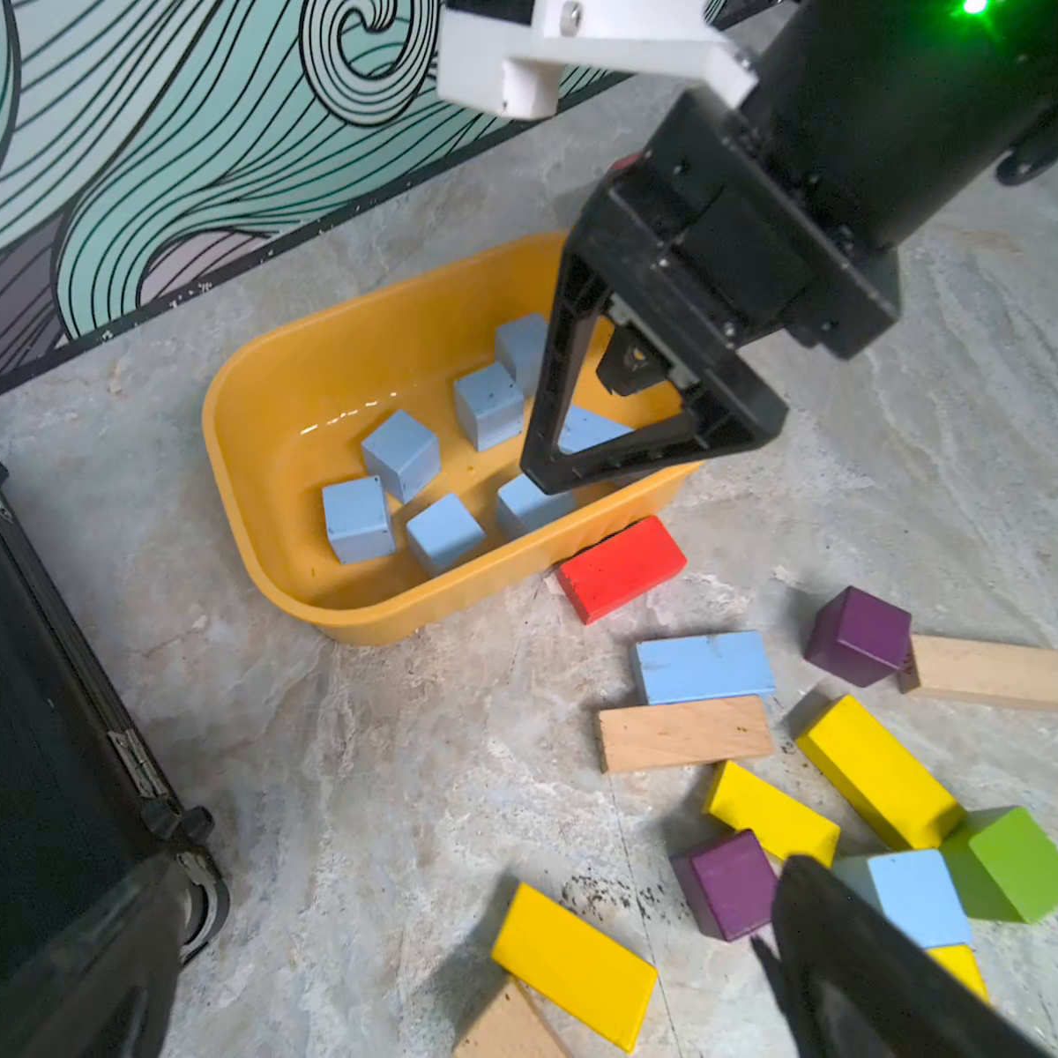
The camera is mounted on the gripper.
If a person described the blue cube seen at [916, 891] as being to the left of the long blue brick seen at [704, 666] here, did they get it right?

no

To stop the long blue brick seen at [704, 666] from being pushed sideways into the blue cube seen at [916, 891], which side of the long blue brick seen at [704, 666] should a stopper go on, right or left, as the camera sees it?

right

